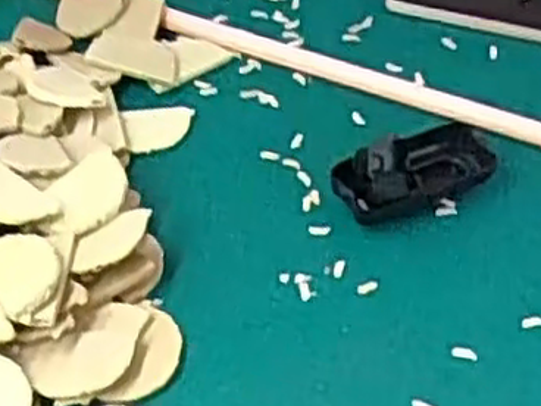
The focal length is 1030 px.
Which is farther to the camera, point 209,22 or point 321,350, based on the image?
point 209,22

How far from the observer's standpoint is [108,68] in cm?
76.1

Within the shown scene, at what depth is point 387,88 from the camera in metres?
0.76

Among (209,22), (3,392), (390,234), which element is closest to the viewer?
(3,392)

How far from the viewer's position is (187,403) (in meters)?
0.58

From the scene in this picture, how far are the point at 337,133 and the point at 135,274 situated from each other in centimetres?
19.6

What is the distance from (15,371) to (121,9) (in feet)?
1.13

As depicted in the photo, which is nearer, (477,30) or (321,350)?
(321,350)

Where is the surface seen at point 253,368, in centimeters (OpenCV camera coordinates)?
(-1.0, 9.7, 60.5)

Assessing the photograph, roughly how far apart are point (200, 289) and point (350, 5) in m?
0.34

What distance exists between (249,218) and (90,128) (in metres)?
0.13

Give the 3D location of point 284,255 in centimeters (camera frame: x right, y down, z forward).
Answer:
(0.9, 3.4, 66.2)

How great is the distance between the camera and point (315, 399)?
0.59 metres

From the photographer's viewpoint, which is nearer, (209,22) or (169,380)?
(169,380)

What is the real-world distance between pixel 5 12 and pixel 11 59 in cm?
10.5

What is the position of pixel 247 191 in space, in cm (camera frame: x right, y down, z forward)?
(-1.6, -0.8, 70.6)

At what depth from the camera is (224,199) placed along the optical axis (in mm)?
696

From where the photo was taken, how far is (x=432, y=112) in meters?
0.74

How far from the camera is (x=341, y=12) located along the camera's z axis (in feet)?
2.81

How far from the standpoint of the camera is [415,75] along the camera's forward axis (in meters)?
0.77

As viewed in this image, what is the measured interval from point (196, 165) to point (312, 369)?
187 millimetres

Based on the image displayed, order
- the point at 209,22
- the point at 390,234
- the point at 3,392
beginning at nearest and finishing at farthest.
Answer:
1. the point at 3,392
2. the point at 390,234
3. the point at 209,22

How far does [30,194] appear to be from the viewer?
24.78 inches
